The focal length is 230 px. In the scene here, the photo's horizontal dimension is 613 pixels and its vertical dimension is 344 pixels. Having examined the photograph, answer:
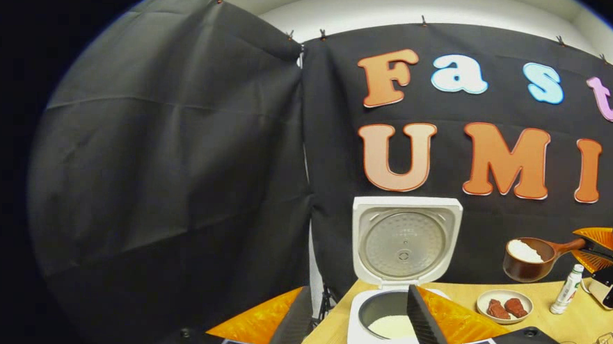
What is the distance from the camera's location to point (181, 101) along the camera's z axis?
21.17 inches

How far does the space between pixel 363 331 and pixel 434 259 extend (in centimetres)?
26.1

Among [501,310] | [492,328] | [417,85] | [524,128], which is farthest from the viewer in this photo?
[417,85]

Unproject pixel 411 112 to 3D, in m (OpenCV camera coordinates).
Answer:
(0.408, -0.288, 0.806)

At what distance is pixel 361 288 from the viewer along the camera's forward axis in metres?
0.680

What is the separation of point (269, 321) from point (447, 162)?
0.833 m

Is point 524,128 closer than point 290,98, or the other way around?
point 524,128

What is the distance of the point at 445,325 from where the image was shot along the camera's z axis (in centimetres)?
6.4

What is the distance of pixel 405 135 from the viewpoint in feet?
2.691

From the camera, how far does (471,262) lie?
0.617 meters

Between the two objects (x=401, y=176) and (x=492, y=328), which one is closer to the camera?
(x=492, y=328)

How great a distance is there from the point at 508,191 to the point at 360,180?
633 mm

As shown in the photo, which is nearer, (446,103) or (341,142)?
(446,103)

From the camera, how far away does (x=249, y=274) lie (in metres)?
0.730

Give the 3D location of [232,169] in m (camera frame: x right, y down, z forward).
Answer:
(-0.247, -0.014, 0.716)

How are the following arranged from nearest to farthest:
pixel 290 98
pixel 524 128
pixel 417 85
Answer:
1. pixel 524 128
2. pixel 417 85
3. pixel 290 98

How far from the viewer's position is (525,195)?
0.503 metres

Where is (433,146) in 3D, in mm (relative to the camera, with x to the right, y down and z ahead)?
(471, -123, 746)

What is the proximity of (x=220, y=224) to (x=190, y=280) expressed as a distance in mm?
222

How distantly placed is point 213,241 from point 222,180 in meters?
0.214

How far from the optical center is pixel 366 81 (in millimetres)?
938

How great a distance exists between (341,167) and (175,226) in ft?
2.480

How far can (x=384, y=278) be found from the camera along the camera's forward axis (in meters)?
0.463
